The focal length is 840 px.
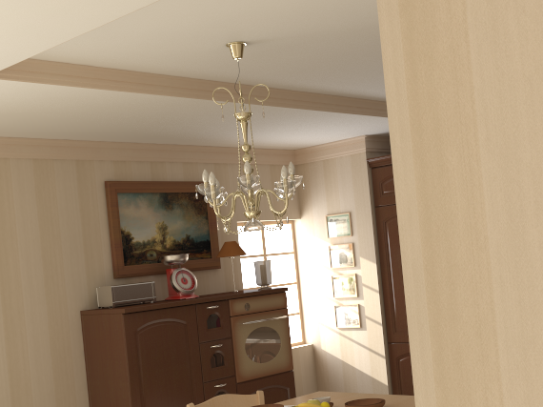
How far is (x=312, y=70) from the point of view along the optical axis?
478 cm

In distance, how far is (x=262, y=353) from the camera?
20.4ft

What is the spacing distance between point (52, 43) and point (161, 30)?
51 centimetres

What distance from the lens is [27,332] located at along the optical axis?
5455mm

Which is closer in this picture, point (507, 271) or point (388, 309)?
point (507, 271)

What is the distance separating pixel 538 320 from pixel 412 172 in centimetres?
38

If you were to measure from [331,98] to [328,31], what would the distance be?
159 centimetres

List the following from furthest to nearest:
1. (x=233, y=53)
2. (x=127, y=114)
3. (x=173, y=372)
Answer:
(x=173, y=372) > (x=127, y=114) > (x=233, y=53)

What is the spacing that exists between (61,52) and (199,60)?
0.70 m

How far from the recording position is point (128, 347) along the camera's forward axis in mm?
5402

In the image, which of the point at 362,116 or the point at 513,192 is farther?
the point at 362,116

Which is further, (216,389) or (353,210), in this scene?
(353,210)

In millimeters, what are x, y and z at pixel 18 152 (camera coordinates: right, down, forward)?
(-1620, -325, 5556)

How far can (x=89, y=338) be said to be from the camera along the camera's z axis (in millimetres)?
5676

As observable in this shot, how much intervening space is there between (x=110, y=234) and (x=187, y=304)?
0.75 m

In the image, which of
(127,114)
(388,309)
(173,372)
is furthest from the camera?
(388,309)

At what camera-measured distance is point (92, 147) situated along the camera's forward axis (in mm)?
5956

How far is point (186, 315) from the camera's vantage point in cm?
576

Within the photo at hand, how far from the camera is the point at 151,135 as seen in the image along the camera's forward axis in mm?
5933

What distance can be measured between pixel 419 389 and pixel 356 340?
5.40 m

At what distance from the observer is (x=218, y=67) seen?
4.52 metres

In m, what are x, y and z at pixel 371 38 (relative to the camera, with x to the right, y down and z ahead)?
(0.49, -0.81, 4.19)

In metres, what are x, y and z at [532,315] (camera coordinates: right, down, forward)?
(0.47, 0.20, 1.48)
